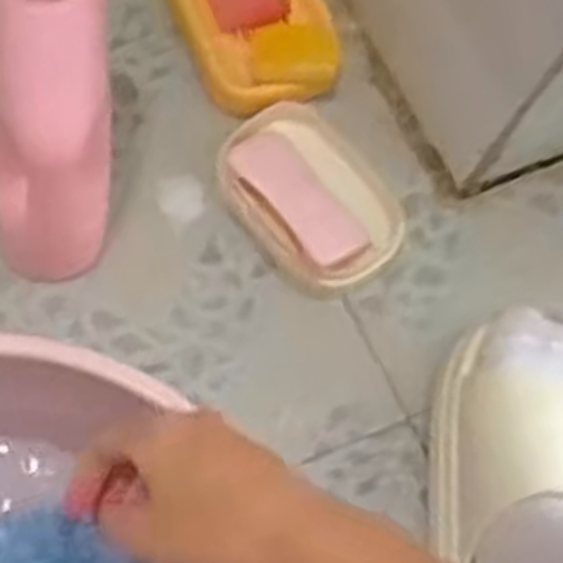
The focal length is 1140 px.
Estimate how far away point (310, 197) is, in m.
0.693
